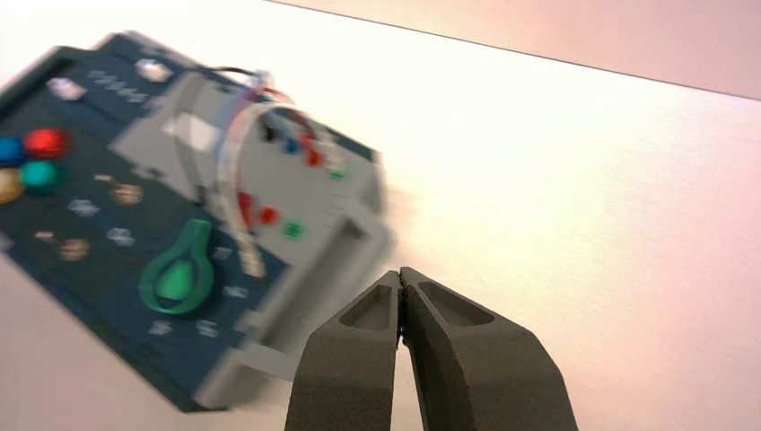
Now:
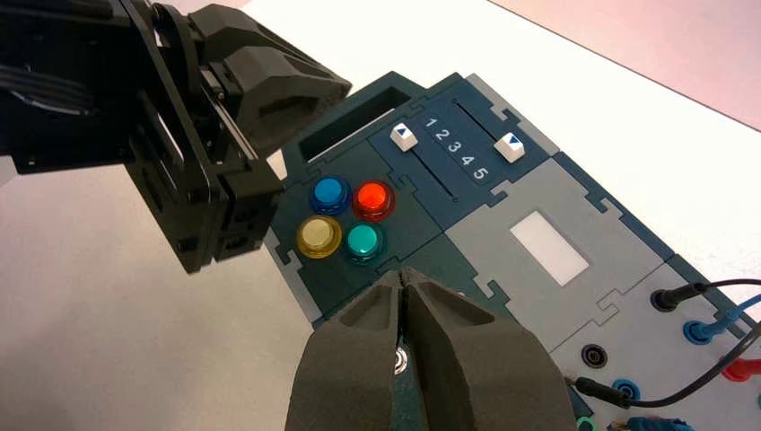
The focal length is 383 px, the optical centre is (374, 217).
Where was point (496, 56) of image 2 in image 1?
[173, 18]
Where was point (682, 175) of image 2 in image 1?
[319, 63]
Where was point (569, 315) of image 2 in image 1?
[208, 169]
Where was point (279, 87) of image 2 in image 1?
out of view
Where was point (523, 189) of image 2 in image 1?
[170, 98]
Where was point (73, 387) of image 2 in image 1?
out of view
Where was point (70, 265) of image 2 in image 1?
out of view
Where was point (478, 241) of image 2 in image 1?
[138, 144]
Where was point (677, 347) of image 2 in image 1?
[281, 161]
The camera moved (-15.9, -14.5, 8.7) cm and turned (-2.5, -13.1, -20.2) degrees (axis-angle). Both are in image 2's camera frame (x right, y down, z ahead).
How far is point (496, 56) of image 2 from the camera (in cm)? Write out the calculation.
Same point in image 1: (173, 18)
Lens distortion: small
Without the rotation = (173, 18) rotated by (2.5, 13.1, 20.2) degrees = (347, -30)
Disparity in x = 347 − 496 = -149 px
Pixels from centre = 347 − 374 = -27 px
Depth = (focal length × move right − pixels from centre × move ahead) / disparity = (383 × (-15.9) − (-27) × 8.7) / (-149) = (-6089.7 − (-234.9)) / (-149) = -5854.8 / (-149) = 39.3 cm
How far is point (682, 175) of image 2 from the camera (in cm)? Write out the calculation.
Same point in image 1: (319, 63)
Lens distortion: small
Without the rotation = (319, 63) rotated by (2.5, 13.1, 20.2) degrees = (466, 48)
Disparity in x = 466 − 682 = -216 px
Pixels from centre = 466 − 374 = 92 px
Depth = (focal length × move right − pixels from centre × move ahead) / disparity = (383 × (-15.9) − 92 × 8.7) / (-216) = (-6089.7 − 800.4) / (-216) = -6890.1 / (-216) = 31.9 cm
